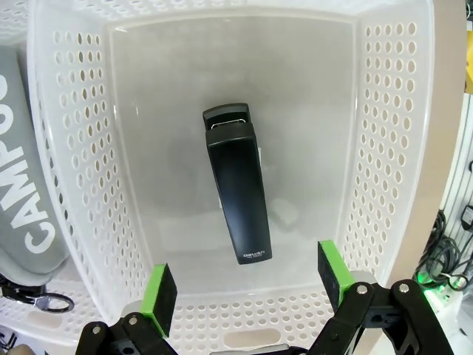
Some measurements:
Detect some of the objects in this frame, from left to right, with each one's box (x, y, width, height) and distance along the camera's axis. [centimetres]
- white plastic basket: [0, 264, 101, 82], 20.0 cm
- gray pencil case: [0, 46, 69, 239], 17.1 cm
- white plastic basket: [28, 0, 421, 354], 18.9 cm
- black cable: [414, 210, 59, 81], 43.3 cm
- white plastic basket: [440, 94, 33, 166], 41.0 cm

